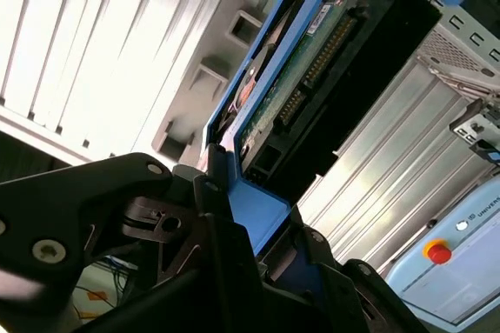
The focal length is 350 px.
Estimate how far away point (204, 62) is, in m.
0.41
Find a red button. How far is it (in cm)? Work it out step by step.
Position in the image: (439, 252)
Endpoints: (432, 246), (447, 261)
Size in pixels = sqrt((447 - 432)**2 + (261 - 246)**2) = 21 px
Physical size ~ 3.0 cm
Depth = focal length * physical size / size in pixels = 350 * 3.0 / 21 = 50.0 cm
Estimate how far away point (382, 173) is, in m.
0.50
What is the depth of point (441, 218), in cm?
50.4
